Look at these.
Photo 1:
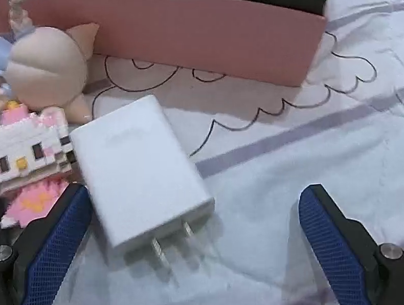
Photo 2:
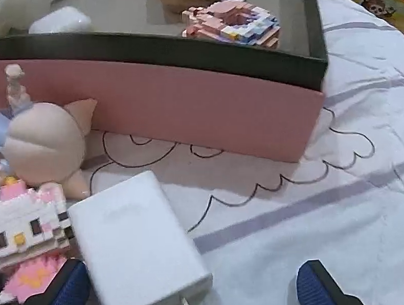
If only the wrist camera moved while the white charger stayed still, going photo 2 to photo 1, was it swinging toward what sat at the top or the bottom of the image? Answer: the bottom
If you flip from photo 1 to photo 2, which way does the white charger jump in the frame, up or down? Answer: down
